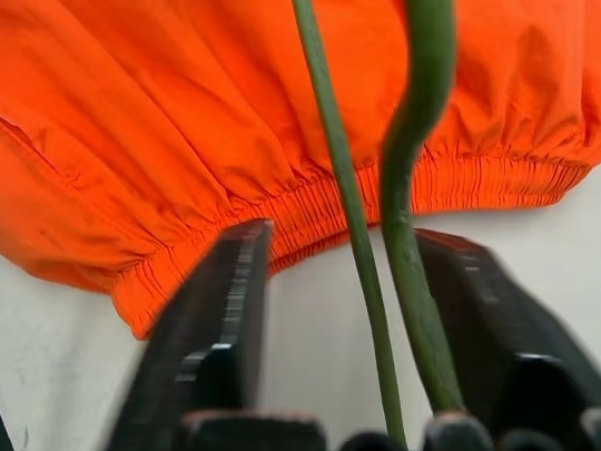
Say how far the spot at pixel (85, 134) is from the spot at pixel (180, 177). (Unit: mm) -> Between the spot at pixel (85, 134) and the spot at pixel (180, 177), the distance is 34 mm.
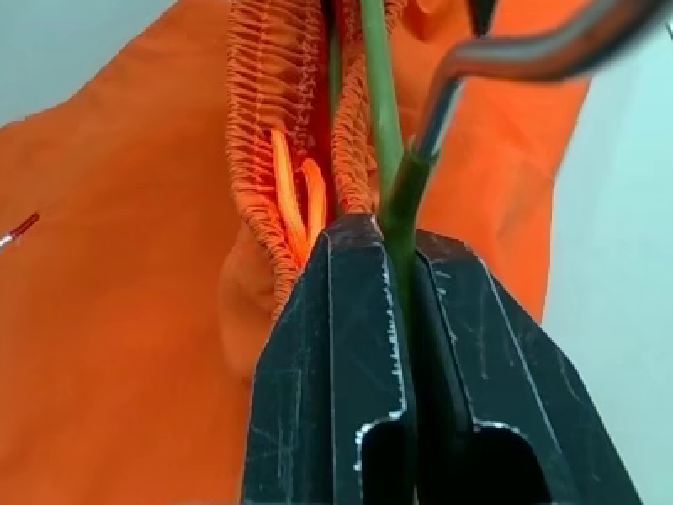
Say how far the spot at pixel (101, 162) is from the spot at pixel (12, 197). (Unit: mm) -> Between the spot at pixel (101, 162) and the spot at pixel (12, 197), the distance is 35 mm.
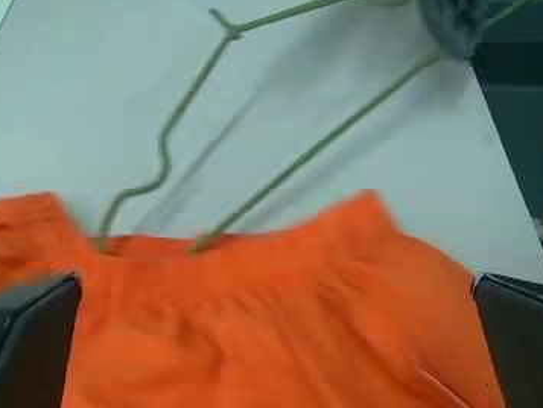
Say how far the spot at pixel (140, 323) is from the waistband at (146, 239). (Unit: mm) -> Between the spot at pixel (140, 323) and the waistband at (146, 239), the distance is 57 mm.
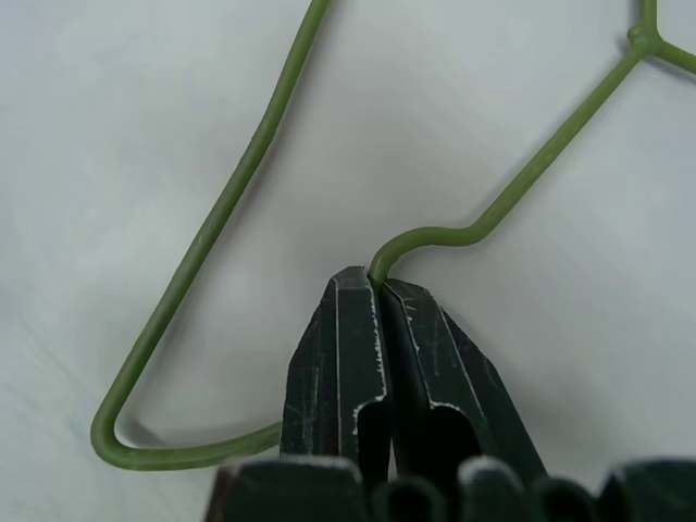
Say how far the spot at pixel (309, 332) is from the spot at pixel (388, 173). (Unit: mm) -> Between the spot at pixel (309, 332) and the spot at pixel (388, 173), the distance is 56 mm.
